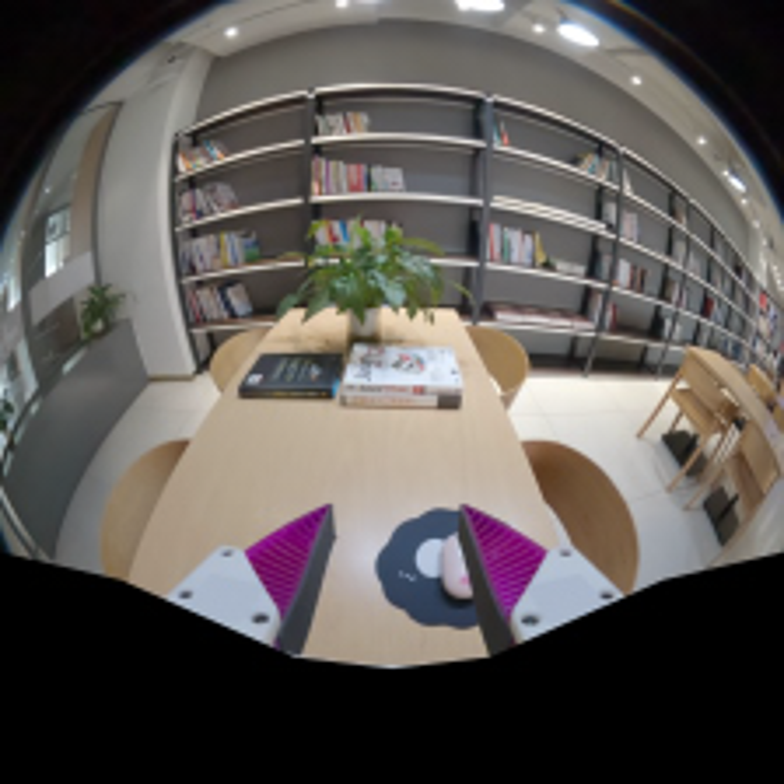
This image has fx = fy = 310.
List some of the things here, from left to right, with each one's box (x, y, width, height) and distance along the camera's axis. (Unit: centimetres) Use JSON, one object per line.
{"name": "wooden desk", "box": [130, 312, 426, 353], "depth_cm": 52.0}
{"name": "wooden chair", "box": [210, 329, 60, 63], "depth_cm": 100.2}
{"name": "white book", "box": [228, 284, 24, 34], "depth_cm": 206.2}
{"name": "black book", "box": [238, 354, 105, 45], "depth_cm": 73.1}
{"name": "green potted plant", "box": [276, 220, 196, 120], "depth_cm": 72.4}
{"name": "white book", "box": [343, 343, 119, 53], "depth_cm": 73.2}
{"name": "black mouse pad", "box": [374, 508, 102, 122], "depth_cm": 38.0}
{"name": "white book", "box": [382, 168, 24, 24], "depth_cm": 164.9}
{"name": "pink computer mouse", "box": [441, 536, 31, 62], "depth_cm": 34.1}
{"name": "wooden chair", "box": [466, 326, 62, 84], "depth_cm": 104.6}
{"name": "wooden chair", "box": [522, 441, 118, 154], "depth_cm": 54.6}

